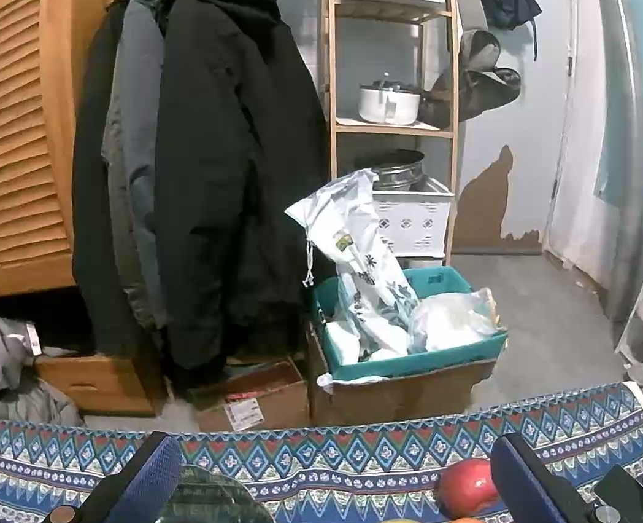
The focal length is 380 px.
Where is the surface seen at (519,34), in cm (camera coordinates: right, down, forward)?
(88.6, -110.7, 135.1)

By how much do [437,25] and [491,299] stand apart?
82.4 centimetres

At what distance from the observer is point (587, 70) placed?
1.33 meters

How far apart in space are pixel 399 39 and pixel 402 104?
33.9cm

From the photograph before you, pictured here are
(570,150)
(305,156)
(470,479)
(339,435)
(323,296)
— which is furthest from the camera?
(570,150)

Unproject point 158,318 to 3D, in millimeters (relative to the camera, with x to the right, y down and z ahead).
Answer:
(-301, 95, 643)

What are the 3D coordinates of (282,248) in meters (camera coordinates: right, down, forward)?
(-0.071, -0.024, 0.686)

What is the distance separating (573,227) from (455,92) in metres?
1.33

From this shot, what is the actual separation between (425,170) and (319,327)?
65.9cm

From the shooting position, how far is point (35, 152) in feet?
1.88

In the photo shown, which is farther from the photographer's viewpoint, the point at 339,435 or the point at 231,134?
the point at 231,134

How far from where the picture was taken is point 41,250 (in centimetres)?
66.3

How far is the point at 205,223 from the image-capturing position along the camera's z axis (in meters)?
0.57

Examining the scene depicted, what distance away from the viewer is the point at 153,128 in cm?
54.9

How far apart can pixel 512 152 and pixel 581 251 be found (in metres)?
0.62

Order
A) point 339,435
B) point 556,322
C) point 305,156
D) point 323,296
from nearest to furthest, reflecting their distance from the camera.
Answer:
point 339,435 → point 305,156 → point 323,296 → point 556,322

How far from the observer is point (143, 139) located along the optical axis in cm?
54.7

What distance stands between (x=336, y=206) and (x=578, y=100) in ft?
5.39

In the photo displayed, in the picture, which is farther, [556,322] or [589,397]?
[556,322]

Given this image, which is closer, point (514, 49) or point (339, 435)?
point (339, 435)

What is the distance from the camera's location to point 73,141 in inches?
22.69

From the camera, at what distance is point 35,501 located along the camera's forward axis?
0.32 metres

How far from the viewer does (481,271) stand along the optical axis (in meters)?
1.68
